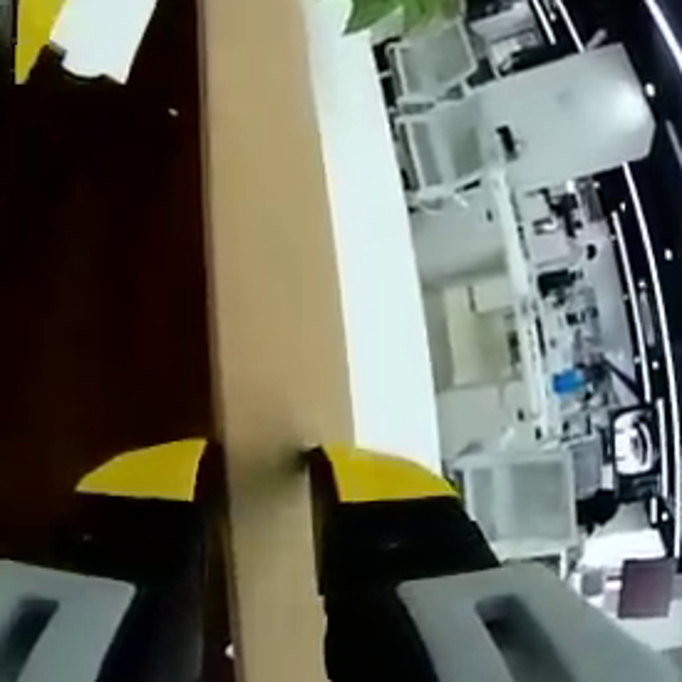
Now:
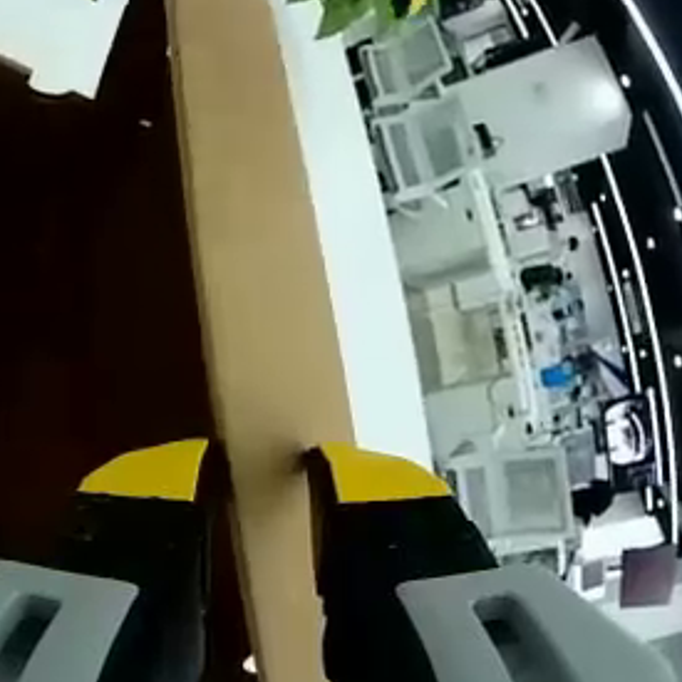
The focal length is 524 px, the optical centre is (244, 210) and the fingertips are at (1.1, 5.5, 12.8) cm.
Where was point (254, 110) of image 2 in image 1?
[275, 105]
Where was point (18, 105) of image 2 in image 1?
[50, 86]
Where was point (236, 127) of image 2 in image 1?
[257, 122]
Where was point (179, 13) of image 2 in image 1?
[210, 5]
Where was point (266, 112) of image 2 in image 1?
[288, 108]
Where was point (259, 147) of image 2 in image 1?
[278, 143]
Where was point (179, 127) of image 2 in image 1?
[202, 121]
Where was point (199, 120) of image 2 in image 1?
[221, 114]
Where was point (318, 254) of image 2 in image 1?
[331, 253]
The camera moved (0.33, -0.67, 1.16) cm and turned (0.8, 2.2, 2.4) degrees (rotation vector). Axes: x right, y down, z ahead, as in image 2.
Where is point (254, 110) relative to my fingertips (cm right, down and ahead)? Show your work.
Match in image 1: (275, 105)
Lens distortion: too large to triangulate
Depth by eye ≈ 15.0 cm
Right of the camera = (x - centre x) · depth / focal length = (254 - 244) · 15.0 / 524 = 0.3 cm
Down from the camera = (y - centre y) · depth / focal length = (110 - 210) · 15.0 / 524 = -2.9 cm
From the fingertips = (right, down, depth) - fingertips = (0.3, -2.9, 15.0) - (1.1, 5.5, 12.8) = (-0.8, -8.4, 2.2) cm
Between the fingers? no
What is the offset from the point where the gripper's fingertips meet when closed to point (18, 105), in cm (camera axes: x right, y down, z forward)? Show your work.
Match in image 1: (50, 86)
Lens distortion: too large to triangulate
Depth by eye ≈ 27.3 cm
Right of the camera ≈ -12.8 cm
Down from the camera ≈ -5.9 cm
From the fingertips = (right, down, depth) - fingertips = (-12.8, -5.9, 27.3) - (1.1, 5.5, 12.8) = (-13.9, -11.4, 14.5) cm
Between the fingers? no
